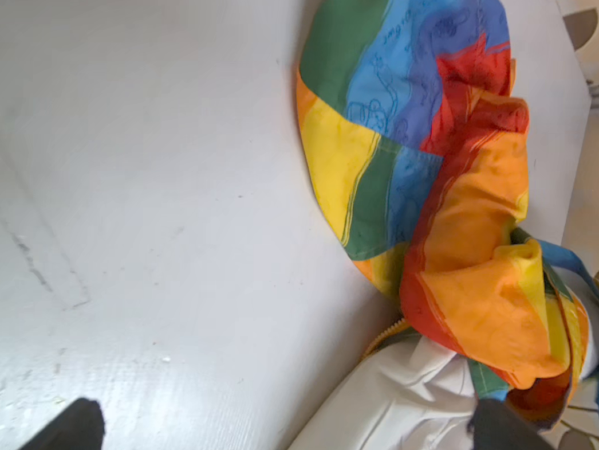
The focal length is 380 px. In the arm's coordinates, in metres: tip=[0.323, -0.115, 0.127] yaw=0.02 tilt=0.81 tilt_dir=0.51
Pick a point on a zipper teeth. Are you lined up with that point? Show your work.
Zipper teeth: pixel (398, 325)
Spot straight below the gripper: (115, 299)
Error right in the image: about 0.192 m
Error up in the image: about -0.059 m
Image right, in the arm's axes = (cos(yaw), sin(yaw)) = (cos(0.02), sin(0.02)) = (1.000, 0.020)
Image up, in the arm's axes = (-sin(yaw), cos(yaw)) = (-0.020, 1.000)
Move = error right * image right + error up * image up = 0.192 * (1.000, 0.020) + (-0.059) * (-0.020, 1.000) = (0.193, -0.055) m
New position = tip + move = (0.323, -0.115) + (0.193, -0.055) = (0.516, -0.170) m
Length of the move = sqrt(0.193^2 + (-0.055)^2) = 0.201 m
Lined up (within 0.02 m)? 0.201 >= 0.02, so no
